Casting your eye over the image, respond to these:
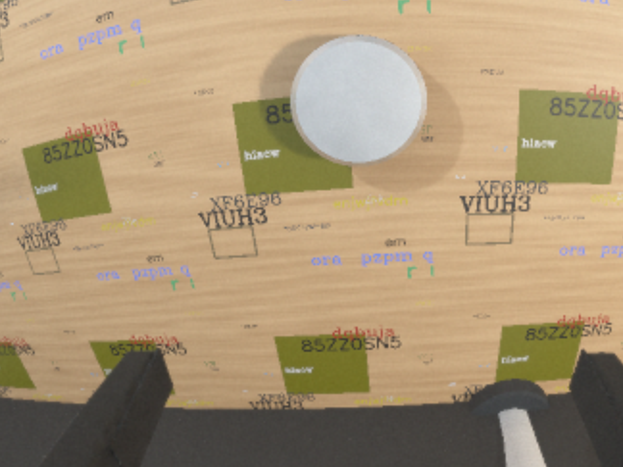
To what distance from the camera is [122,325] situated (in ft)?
1.38

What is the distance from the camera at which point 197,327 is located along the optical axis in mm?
409

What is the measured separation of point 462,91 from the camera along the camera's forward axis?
300 mm

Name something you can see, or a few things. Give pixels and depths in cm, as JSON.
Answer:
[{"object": "can", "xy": [358, 100], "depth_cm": 27.9}]

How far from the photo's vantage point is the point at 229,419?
0.43m

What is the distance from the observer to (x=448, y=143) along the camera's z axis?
1.037ft

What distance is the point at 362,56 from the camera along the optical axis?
26.7 cm

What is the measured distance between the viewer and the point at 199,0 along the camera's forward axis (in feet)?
0.97

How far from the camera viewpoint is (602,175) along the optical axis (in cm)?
30.6
